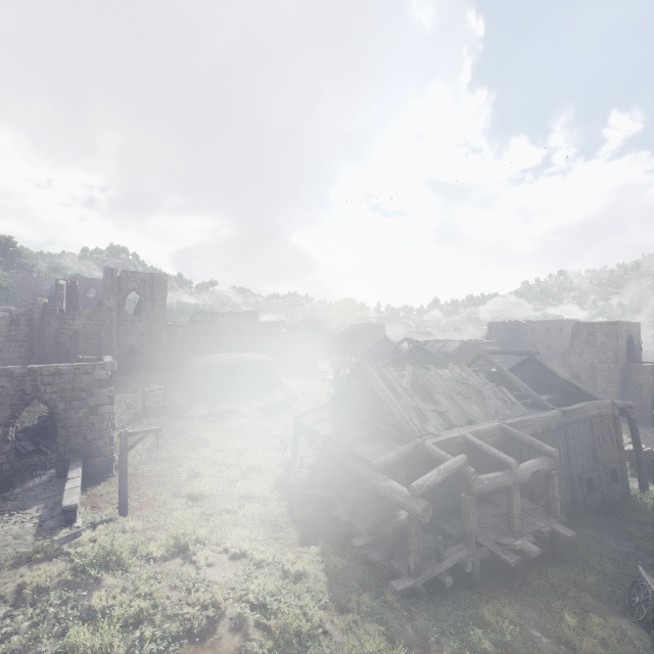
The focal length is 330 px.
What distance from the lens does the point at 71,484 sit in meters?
12.8

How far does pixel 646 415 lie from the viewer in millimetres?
33375

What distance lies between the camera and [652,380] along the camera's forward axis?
33.1 metres

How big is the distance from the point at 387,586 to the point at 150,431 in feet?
34.5

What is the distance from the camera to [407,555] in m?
11.5

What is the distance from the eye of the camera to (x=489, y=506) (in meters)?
14.0

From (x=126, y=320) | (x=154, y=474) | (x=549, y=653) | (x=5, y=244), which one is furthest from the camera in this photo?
(x=5, y=244)

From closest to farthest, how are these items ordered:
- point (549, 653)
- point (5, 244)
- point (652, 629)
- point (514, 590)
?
1. point (549, 653)
2. point (652, 629)
3. point (514, 590)
4. point (5, 244)

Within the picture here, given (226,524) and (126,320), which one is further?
(126,320)

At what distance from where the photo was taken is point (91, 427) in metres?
15.9

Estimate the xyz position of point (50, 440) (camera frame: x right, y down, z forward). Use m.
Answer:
(-16.23, 6.69, 19.20)

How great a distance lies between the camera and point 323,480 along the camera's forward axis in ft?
53.4

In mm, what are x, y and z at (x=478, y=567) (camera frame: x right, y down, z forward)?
(5123, 8124, 11039)

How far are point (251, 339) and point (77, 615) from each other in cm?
3480

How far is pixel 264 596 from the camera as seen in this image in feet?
30.2

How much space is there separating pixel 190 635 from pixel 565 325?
198 ft

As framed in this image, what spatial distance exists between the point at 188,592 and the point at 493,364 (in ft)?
63.2

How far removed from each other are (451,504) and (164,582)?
10819 millimetres

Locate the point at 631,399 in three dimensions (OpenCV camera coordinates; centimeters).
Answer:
(3207, 760, 3450)

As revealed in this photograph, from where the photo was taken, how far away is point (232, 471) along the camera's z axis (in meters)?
17.9

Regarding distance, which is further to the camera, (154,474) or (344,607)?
(154,474)

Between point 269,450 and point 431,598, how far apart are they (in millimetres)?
13844

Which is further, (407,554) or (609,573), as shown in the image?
(609,573)
